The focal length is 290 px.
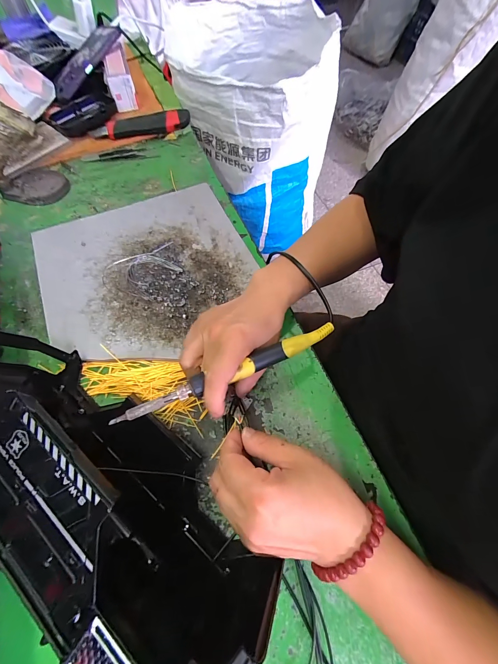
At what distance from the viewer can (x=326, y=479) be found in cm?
20.4

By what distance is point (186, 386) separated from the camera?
0.249m

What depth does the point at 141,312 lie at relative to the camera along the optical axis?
0.341 metres

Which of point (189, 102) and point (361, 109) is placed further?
point (361, 109)

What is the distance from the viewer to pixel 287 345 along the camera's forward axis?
269mm

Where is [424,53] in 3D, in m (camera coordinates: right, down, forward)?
(0.670, -1.064, 1.106)

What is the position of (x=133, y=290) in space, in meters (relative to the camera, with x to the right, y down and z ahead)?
(-0.141, -0.051, 0.354)

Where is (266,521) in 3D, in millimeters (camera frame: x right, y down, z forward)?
(11, 118, 181)

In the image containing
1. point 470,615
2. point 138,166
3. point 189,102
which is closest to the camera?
point 470,615

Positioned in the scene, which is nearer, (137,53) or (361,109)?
(137,53)

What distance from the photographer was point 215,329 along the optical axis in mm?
264

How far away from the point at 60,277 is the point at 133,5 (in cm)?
169.0

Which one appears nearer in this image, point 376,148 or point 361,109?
point 376,148

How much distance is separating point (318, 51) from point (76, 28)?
545 millimetres

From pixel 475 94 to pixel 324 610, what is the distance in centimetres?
38.6

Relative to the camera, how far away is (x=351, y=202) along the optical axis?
33.9 cm

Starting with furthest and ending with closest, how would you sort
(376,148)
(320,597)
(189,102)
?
1. (376,148)
2. (189,102)
3. (320,597)

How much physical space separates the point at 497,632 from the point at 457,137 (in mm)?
312

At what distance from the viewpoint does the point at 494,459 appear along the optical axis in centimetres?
15.4

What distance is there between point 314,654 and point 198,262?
0.385 metres

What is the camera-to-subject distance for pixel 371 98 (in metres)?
1.589

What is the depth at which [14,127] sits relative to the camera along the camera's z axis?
0.392 m

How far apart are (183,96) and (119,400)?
1.908ft
